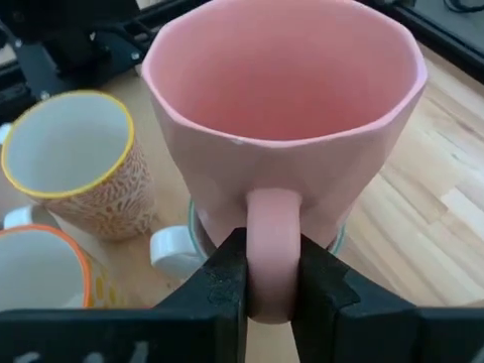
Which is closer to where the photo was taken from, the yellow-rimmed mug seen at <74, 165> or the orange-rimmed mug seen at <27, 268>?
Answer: the orange-rimmed mug
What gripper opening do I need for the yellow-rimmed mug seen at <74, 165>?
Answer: 2.7 inches
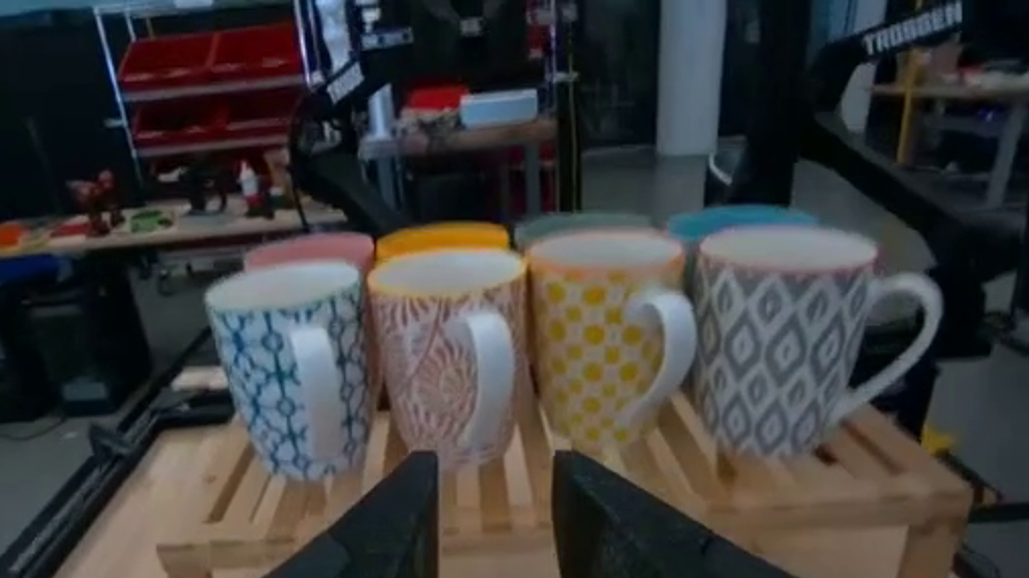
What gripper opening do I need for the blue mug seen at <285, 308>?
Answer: 2.9 inches
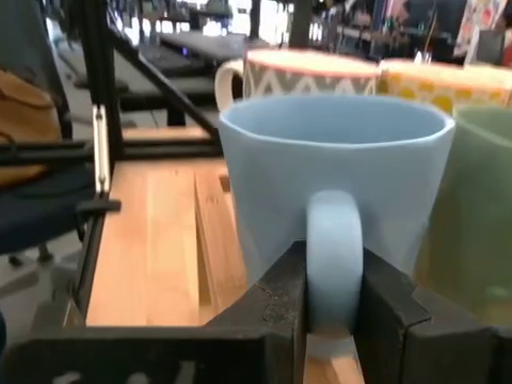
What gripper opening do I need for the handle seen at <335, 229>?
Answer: 0.5 inches
